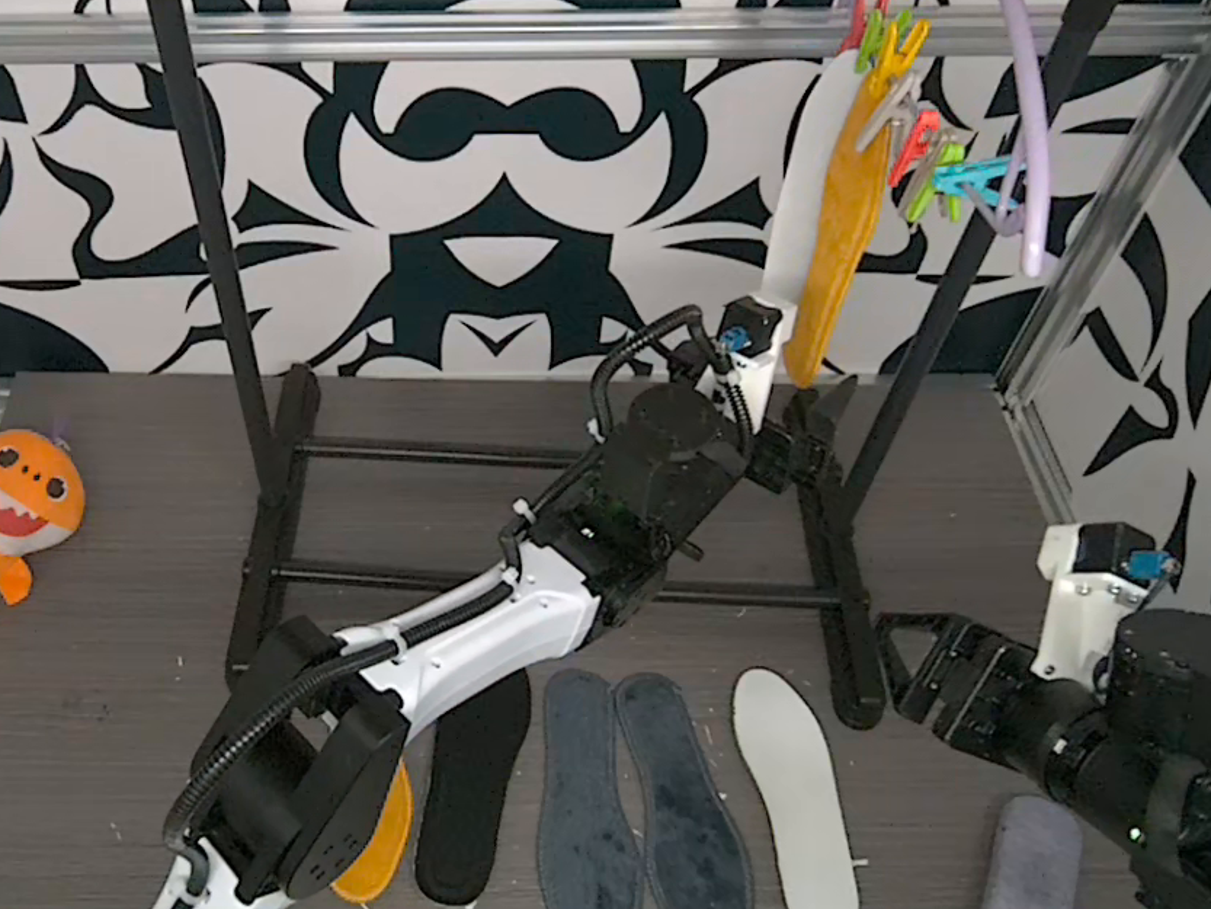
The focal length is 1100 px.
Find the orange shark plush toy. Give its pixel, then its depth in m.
(7, 493), 1.025 m
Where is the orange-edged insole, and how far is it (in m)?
(784, 738), 0.960 m
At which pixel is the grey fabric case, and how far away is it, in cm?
(1030, 906), 83.7 cm
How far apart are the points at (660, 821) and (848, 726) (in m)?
0.199
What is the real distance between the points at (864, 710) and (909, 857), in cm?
12.8
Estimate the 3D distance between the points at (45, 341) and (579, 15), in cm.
67.5
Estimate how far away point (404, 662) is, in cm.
59.2
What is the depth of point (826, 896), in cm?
87.3
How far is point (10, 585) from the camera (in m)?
1.041
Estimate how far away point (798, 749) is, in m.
0.954
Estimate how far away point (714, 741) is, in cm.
96.3
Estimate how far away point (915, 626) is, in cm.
64.4
